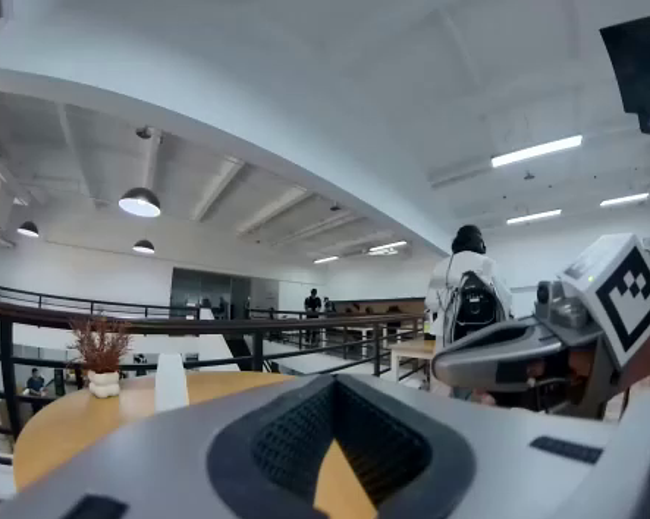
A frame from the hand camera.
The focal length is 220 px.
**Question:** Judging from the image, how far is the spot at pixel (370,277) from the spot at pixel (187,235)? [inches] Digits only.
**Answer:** 198.4

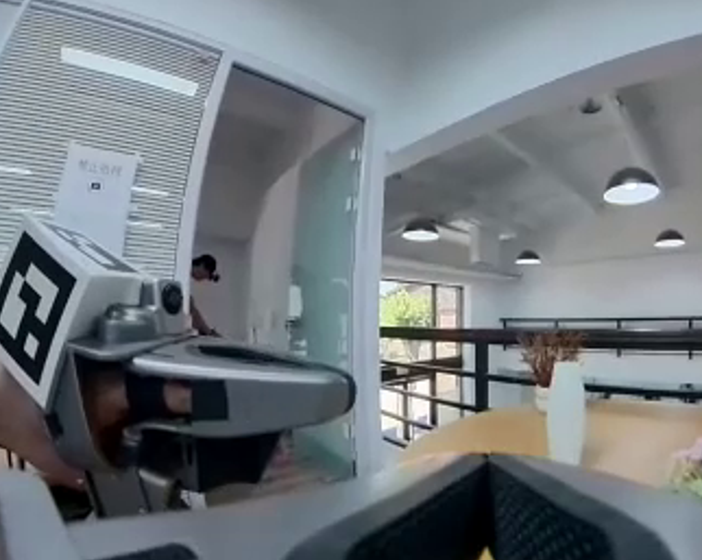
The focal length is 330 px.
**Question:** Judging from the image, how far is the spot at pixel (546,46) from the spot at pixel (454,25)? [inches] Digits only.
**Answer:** 34.3

